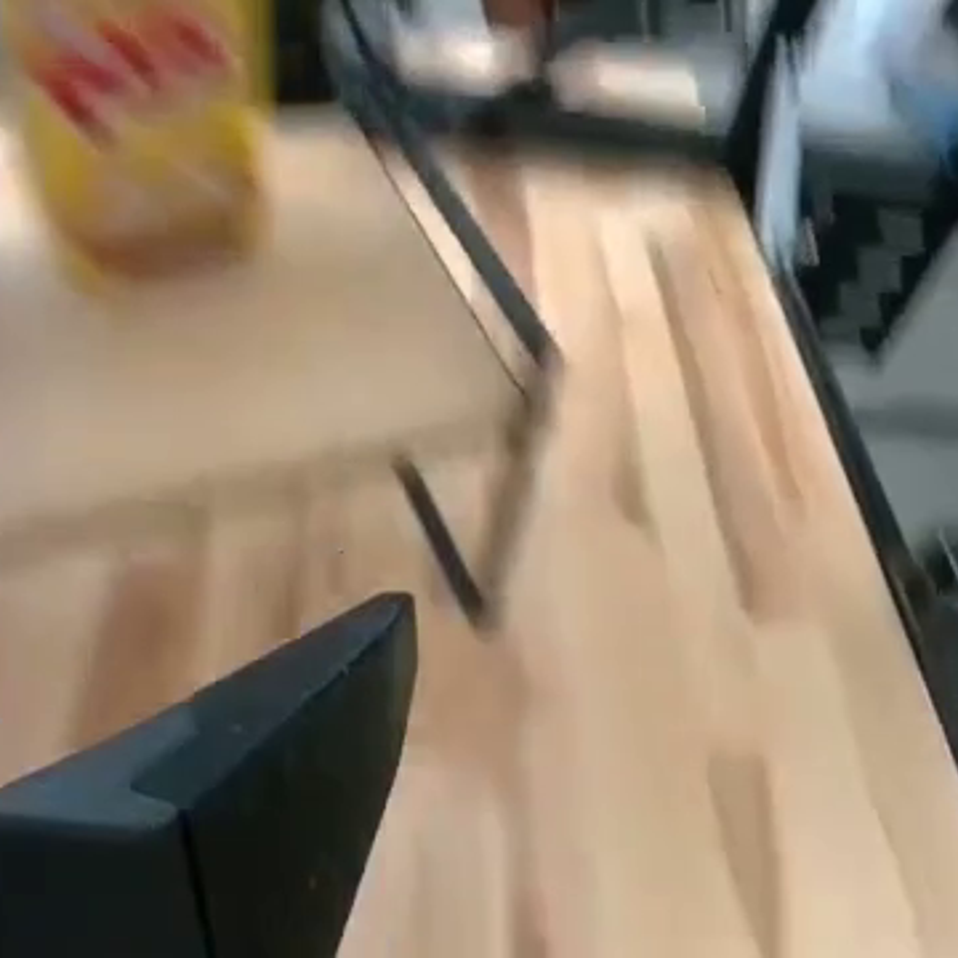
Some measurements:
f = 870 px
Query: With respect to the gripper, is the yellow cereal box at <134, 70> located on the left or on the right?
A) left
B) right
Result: A)
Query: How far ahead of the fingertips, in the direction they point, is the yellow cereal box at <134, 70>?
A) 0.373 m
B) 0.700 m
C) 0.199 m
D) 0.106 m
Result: C)
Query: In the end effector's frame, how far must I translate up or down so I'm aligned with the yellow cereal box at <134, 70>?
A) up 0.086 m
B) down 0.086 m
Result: A)
